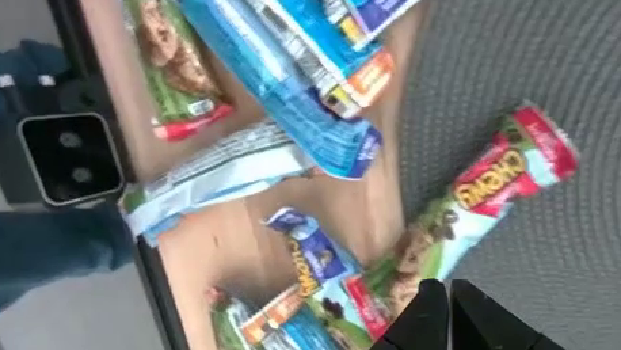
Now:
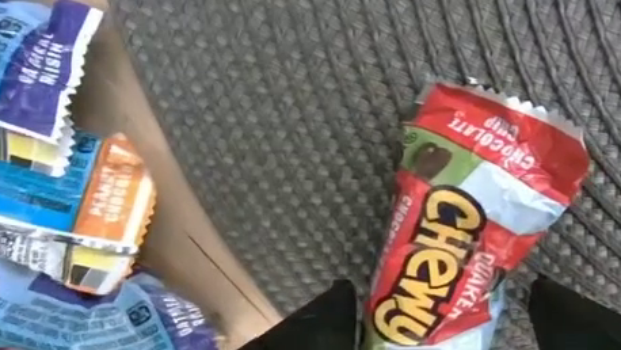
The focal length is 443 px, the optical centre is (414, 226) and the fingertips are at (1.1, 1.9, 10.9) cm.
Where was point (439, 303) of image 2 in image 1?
[487, 196]
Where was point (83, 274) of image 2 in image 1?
[335, 102]
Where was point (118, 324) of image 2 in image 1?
[348, 137]
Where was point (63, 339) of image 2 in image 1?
[319, 127]
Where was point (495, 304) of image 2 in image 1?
[504, 211]
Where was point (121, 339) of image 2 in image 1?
[342, 144]
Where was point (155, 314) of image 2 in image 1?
[360, 142]
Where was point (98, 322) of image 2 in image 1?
[340, 130]
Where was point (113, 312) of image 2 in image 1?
[349, 130]
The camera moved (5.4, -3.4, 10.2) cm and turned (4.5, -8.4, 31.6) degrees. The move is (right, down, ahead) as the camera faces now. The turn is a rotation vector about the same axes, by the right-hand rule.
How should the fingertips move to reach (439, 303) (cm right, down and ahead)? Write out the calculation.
In image 1: (487, 196)
Lens distortion: small
With the camera's turn undone = (487, 196) rotated by (-4.5, 8.4, -31.6) degrees = (534, 176)
Disparity in y = 176 - 303 = -127 px
Pixels from centre = 176 - 226 = -50 px
Depth = (focal length * move down - pixels from centre * move ahead) / disparity = (443 * (-3.4) - (-50) * 10.2) / (-127) = (-1506.2 - (-510)) / (-127) = -996.2 / (-127) = 7.8 cm
Right of the camera = (x - centre x) * depth / focal length = (439 - 414) * 7.8 / 443 = 0.4 cm
Down from the camera = (y - centre y) * depth / focal length = (303 - 226) * 7.8 / 443 = 1.4 cm
Offset = (right, down, depth) - fingertips = (0.4, 1.4, 7.8) - (1.1, 1.9, 10.9) = (-0.7, -0.5, -3.1) cm
If I closed now, would that point be between the fingertips? maybe
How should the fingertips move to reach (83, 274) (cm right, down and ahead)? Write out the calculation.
In image 1: (335, 102)
Lens distortion: small
With the camera's turn undone = (335, 102) rotated by (-4.5, 8.4, -31.6) degrees = (357, 180)
Disparity in x = 357 - 83 = 274 px
Pixels from centre = 357 - 414 = -57 px
Depth = (focal length * move right - pixels from centre * move ahead) / disparity = (443 * 5.4 - (-57) * 10.2) / 274 = (2392.2 - (-581.4)) / 274 = 2973.6 / 274 = 10.9 cm
Right of the camera = (x - centre x) * depth / focal length = (83 - 414) * 10.9 / 443 = -8.1 cm
Down from the camera = (y - centre y) * depth / focal length = (274 - 226) * 10.9 / 443 = 1.2 cm
Offset = (right, down, depth) - fingertips = (-8.1, 1.2, 10.9) - (1.1, 1.9, 10.9) = (-9.2, -0.7, 0.0) cm
If I closed now, would that point be between the fingertips? no
